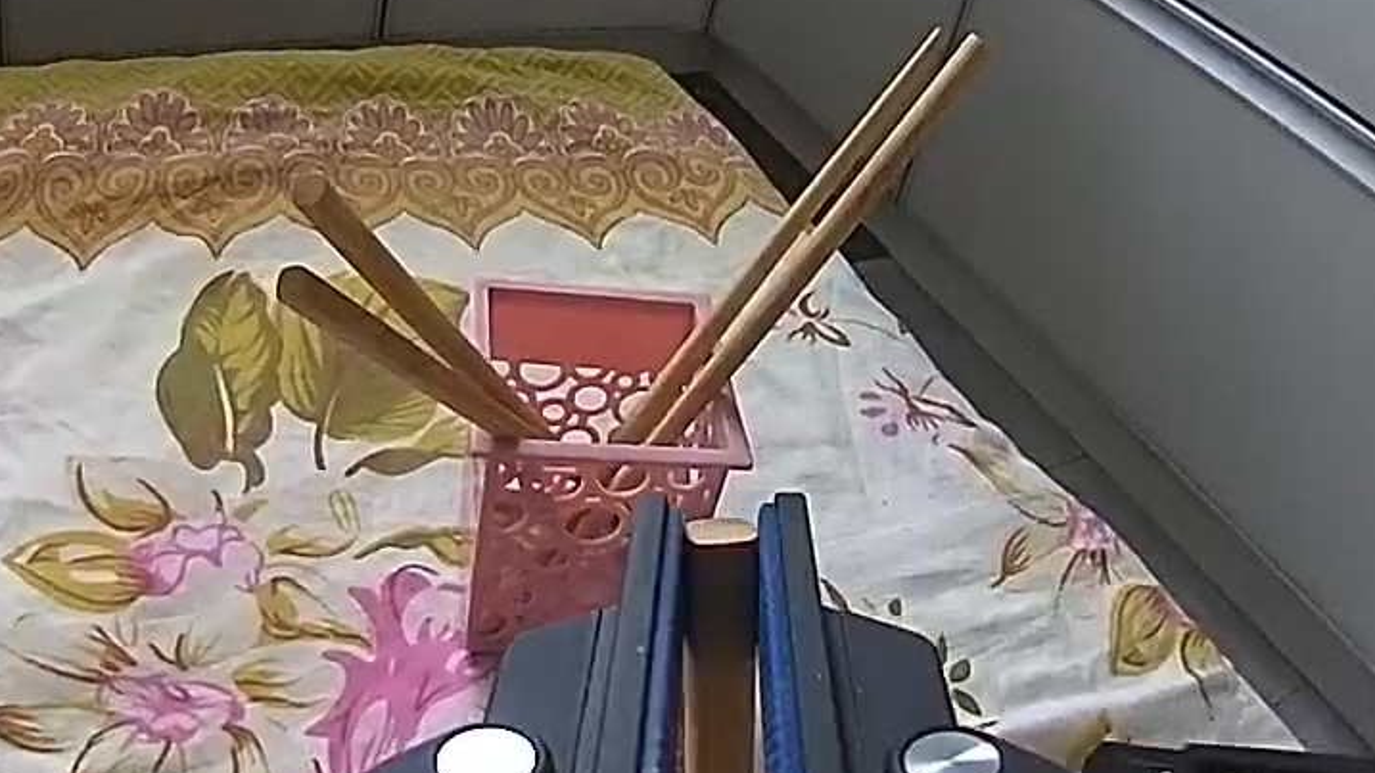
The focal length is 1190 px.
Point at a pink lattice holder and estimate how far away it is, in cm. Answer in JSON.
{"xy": [553, 509], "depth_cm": 32.6}
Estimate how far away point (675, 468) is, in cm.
32.8
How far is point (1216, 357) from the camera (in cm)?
85.5
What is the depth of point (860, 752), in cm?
8.5
